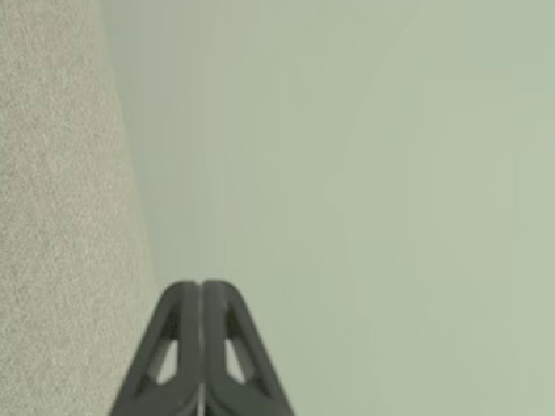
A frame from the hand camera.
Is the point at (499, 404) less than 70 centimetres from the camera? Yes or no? no
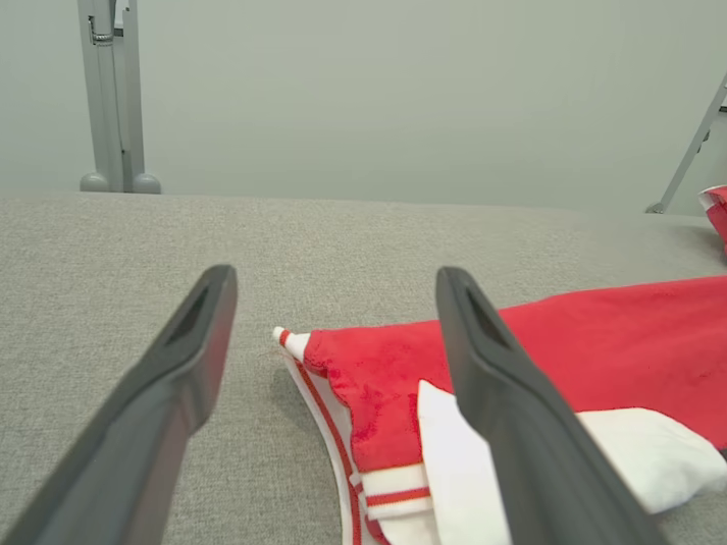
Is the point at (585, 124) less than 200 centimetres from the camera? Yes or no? yes
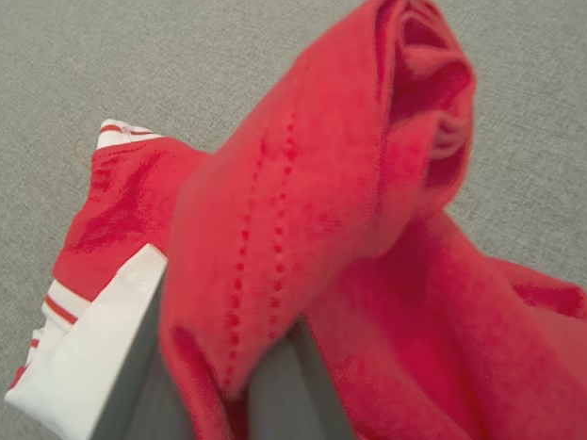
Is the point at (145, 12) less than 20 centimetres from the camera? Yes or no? no
